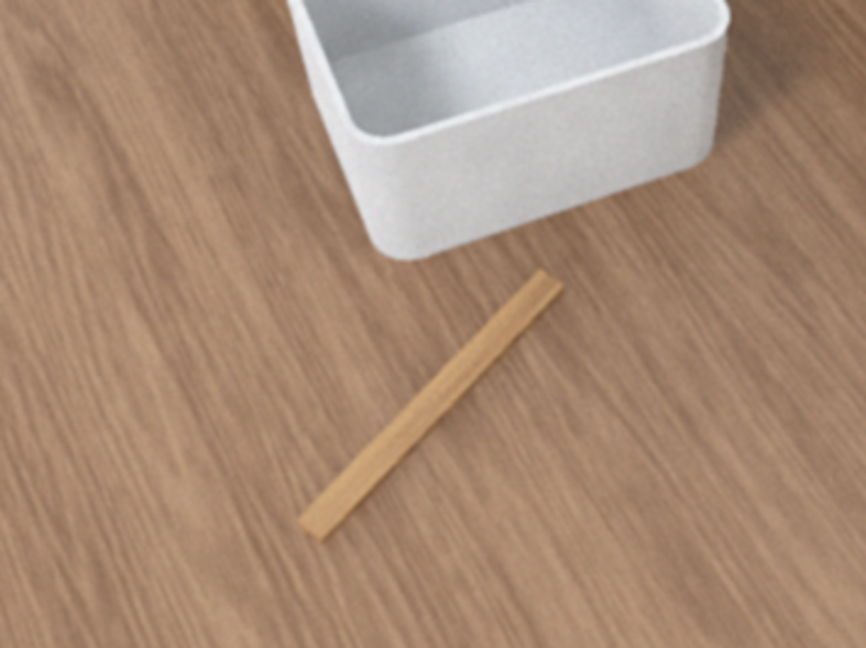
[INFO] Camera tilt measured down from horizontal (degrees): 59
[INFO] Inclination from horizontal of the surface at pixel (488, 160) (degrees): 90
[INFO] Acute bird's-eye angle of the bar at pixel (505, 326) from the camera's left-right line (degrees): 48
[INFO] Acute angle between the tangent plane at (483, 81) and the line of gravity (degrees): 90
